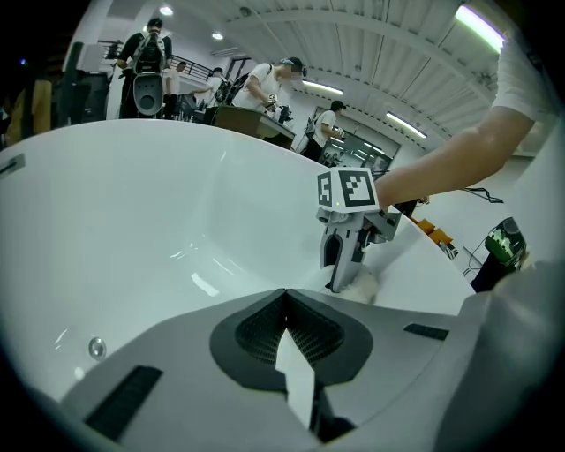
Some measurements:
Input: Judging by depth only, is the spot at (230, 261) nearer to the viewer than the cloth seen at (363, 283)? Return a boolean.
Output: false
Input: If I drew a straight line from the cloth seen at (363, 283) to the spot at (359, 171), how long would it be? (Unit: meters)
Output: Close to 0.176m.
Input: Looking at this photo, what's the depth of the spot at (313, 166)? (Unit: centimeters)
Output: Somewhere near 39.5cm.
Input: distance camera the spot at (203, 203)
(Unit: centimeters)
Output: Maybe 46.9cm.
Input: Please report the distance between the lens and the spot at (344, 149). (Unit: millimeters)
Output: I'd say 4302mm.
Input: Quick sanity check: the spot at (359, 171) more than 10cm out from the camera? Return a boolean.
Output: true
